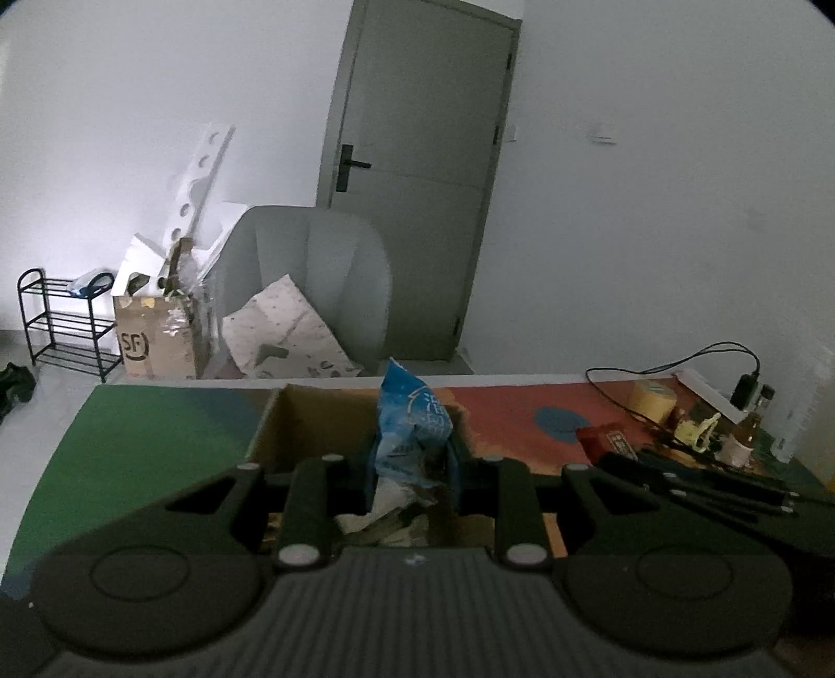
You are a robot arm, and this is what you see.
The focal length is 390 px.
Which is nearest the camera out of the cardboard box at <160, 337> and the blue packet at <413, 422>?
the blue packet
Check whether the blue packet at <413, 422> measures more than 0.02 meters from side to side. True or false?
true
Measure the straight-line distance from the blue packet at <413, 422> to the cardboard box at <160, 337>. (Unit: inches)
about 68.9 inches
